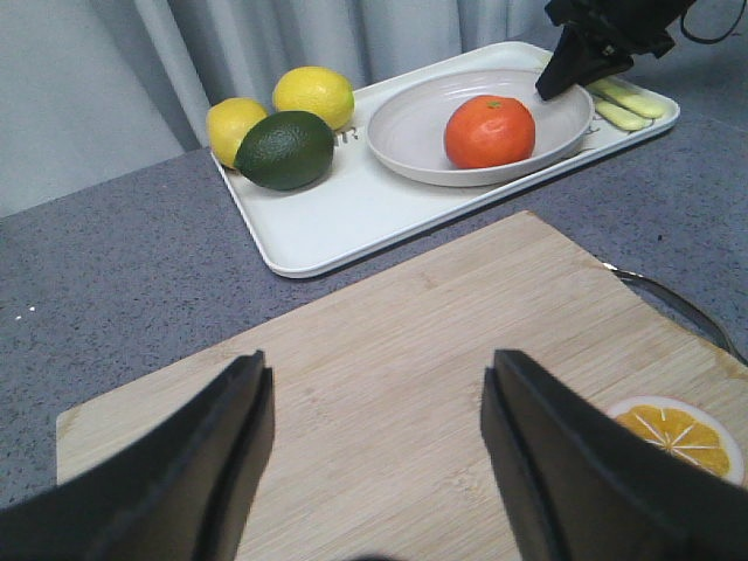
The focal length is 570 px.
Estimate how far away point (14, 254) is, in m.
0.502
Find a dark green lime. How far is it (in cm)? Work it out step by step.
Position in the image: (284, 152)
Edge pixels: (249, 131), (326, 169)
Span in the image = √((326 - 249)² + (169 - 131)²) = 86 px
Actual span ≈ 7.1 cm
Distance = focal length · actual span / span in the image = 570 · 7.1 / 86 = 47.1 cm
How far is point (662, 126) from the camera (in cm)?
46.9
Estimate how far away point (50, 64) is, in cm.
50.7
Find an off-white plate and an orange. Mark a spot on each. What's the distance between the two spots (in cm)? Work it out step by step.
Off-white plate: at (406, 127), depth ≈ 56.7 cm
Orange: at (489, 133), depth ≈ 42.6 cm
Difference in the image plane ≈ 6.5 cm
Depth difference = 56.7 - 42.6 = 14.1 cm
Straight-line distance = √(difference in the image plane² + depth difference²) = √(6.5² + 14.1²) = 15.5 cm
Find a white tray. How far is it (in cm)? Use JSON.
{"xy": [312, 230], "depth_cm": 45.3}
